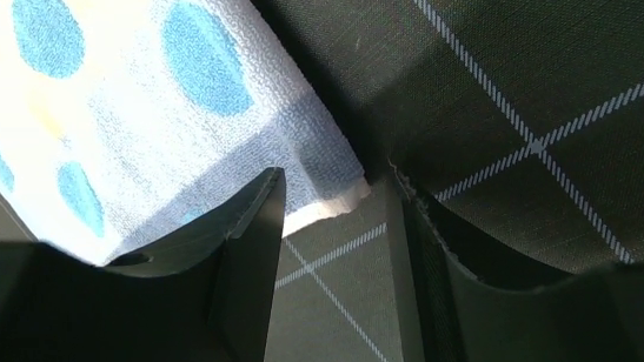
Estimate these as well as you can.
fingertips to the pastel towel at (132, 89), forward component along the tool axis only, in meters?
0.052 m.
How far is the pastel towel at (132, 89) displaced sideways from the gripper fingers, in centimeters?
I'd say 8.5 cm left.
